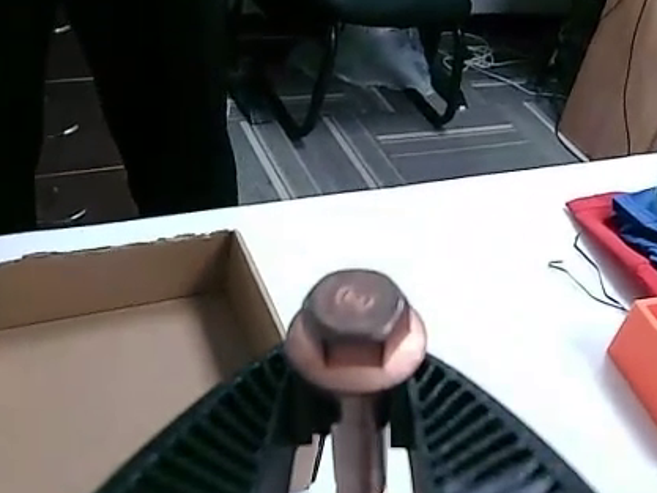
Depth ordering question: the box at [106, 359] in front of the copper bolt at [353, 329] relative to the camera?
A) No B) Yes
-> A
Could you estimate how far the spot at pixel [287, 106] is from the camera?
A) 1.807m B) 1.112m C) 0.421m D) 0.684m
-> A
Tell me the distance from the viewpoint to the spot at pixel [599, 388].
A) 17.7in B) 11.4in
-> A
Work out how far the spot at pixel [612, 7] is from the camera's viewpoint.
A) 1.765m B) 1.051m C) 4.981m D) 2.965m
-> A
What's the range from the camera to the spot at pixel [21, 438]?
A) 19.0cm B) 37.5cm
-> B
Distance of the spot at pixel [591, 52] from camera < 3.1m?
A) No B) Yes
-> B
